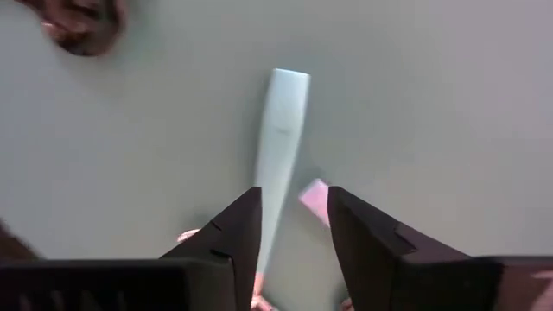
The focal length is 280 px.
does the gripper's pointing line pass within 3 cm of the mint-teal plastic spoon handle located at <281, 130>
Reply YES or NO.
YES
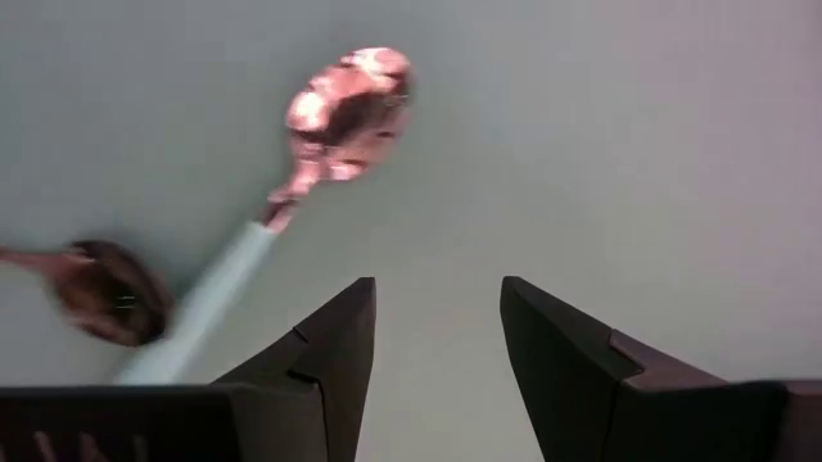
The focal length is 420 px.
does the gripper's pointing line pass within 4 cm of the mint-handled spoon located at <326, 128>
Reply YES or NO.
NO
